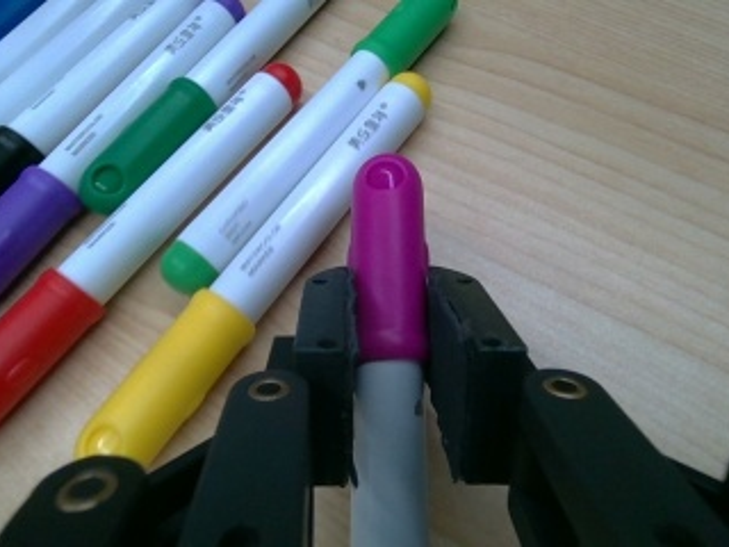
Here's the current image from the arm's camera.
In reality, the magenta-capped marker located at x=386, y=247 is 0.015 m wide.
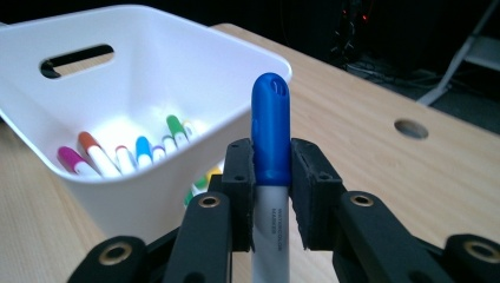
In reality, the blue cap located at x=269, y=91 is 0.016 m wide.
